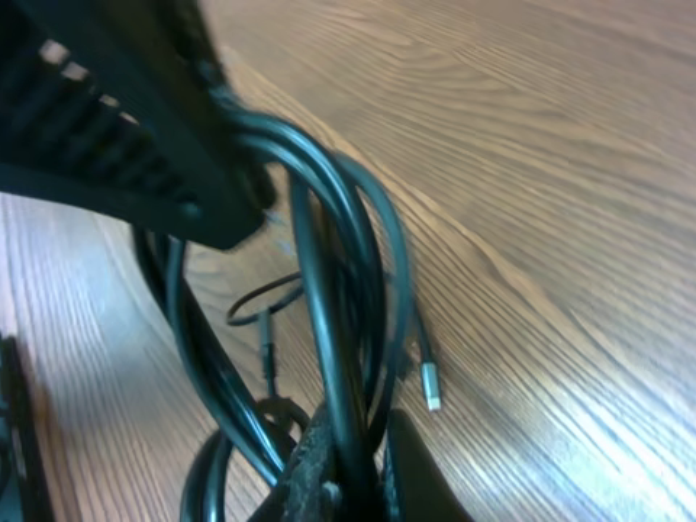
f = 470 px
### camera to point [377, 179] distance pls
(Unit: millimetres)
391 millimetres, roughly.

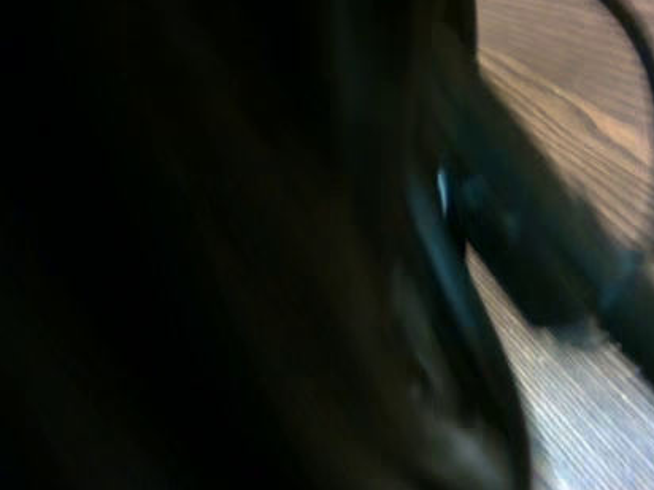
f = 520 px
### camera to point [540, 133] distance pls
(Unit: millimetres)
334 millimetres, roughly.

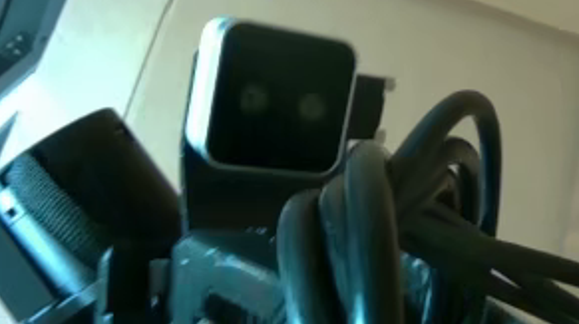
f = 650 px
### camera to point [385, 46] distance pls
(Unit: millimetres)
986 millimetres, roughly.

